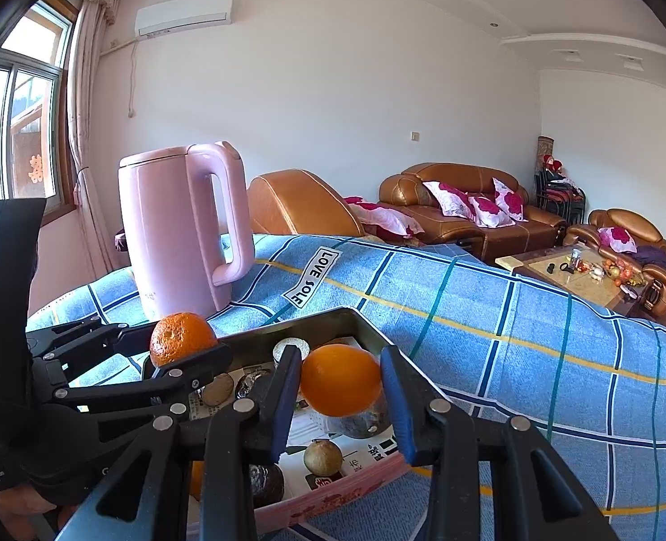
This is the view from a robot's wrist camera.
(1) Distance from the spot at pixel (138, 246) to the spot at pixel (392, 287), in centimetres? Leave out the unit.
Solution: 31.2
(2) What distance is the spot at pixel (192, 194) from the camera at, in centimetres? Leave out the unit.
Solution: 27.1
(3) Based on this photo, what's the distance between the spot at pixel (211, 131) and the spot at pixel (491, 204), in centimetres? Leave out the unit.
Solution: 242.6
(4) between the spot at pixel (211, 131) and the spot at pixel (392, 287) which is further from camera
Solution: spot at pixel (211, 131)
(5) Find the depth of the spot at pixel (202, 329). Answer in centimetres. Leave out the unit.
Solution: 15.3
(6) So how much further back is the spot at pixel (491, 204) than the spot at pixel (264, 311), then, in centimetres? Leave out the unit.
Solution: 183.1
